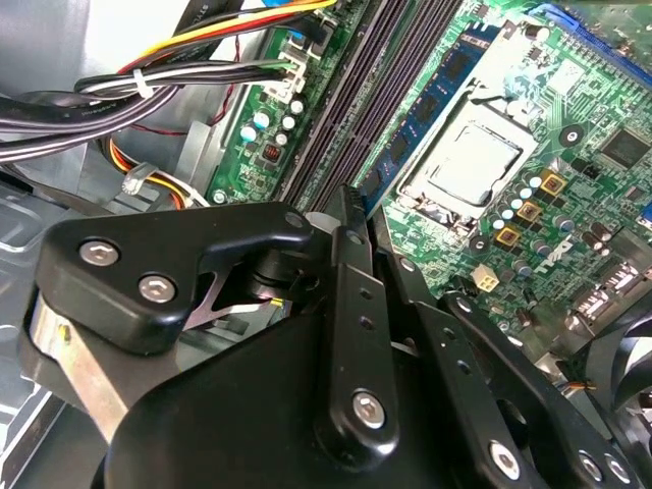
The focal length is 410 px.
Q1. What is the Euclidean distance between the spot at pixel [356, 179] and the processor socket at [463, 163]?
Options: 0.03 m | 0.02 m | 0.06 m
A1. 0.06 m

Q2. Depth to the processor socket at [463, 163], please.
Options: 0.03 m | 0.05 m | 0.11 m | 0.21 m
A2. 0.21 m

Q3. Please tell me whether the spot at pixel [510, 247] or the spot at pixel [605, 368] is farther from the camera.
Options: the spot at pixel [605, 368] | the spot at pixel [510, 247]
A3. the spot at pixel [510, 247]

